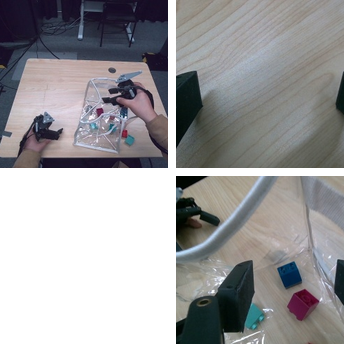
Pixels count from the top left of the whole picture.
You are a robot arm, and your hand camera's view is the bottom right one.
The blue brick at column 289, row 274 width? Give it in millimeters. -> about 30 mm
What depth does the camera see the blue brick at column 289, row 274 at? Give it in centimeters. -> about 24.4 cm
